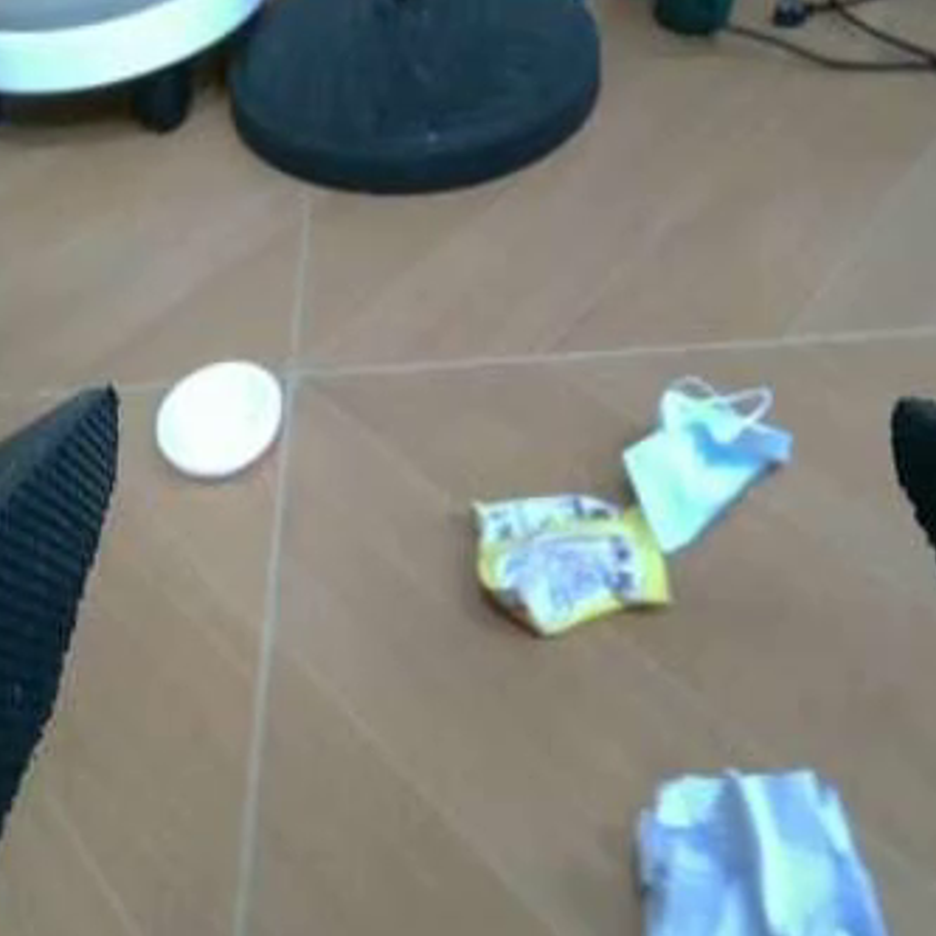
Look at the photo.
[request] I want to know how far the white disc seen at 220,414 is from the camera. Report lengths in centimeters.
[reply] Maybe 68 cm.
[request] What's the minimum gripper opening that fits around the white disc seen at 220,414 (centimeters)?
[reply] Approximately 10 cm.
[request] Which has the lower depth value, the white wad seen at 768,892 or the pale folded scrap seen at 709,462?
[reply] The white wad is closest.
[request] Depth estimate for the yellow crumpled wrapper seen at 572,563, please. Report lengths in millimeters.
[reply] It's about 571 mm away.
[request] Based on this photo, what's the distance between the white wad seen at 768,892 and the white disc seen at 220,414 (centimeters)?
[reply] Somewhere around 45 cm.
